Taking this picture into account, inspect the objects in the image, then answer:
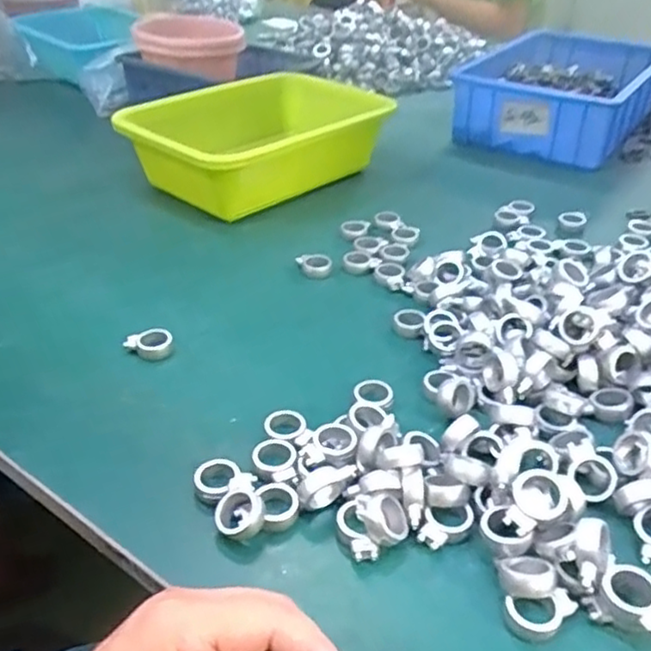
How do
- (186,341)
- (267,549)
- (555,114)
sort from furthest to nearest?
(555,114)
(186,341)
(267,549)

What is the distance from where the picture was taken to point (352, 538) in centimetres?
33.7

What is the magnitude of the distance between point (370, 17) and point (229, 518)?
0.982 m

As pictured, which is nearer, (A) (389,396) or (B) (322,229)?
(A) (389,396)

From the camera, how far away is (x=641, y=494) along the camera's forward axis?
347 millimetres

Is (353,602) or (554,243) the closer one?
(353,602)

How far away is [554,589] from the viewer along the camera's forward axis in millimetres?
310

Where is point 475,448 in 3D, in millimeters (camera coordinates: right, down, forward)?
(89, 73, 392)

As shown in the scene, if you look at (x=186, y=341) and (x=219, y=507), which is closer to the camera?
(x=219, y=507)

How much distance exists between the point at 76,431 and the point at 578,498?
0.298m

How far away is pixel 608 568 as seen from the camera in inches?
12.16

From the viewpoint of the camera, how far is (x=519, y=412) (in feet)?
1.273

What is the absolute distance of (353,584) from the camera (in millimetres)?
326

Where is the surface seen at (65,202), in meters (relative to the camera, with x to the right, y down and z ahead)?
(-0.258, -0.122, 0.660)

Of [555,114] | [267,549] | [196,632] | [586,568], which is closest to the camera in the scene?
[196,632]

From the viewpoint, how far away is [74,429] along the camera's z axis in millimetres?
411

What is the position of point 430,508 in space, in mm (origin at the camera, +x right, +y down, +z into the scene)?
(56, 97, 349)

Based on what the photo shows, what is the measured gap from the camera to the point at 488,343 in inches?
17.74

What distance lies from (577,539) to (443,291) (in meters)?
0.245

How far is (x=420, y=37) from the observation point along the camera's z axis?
1.107 metres

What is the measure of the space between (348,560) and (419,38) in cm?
98.6

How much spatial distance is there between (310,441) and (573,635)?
168mm

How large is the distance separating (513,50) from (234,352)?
0.717 meters
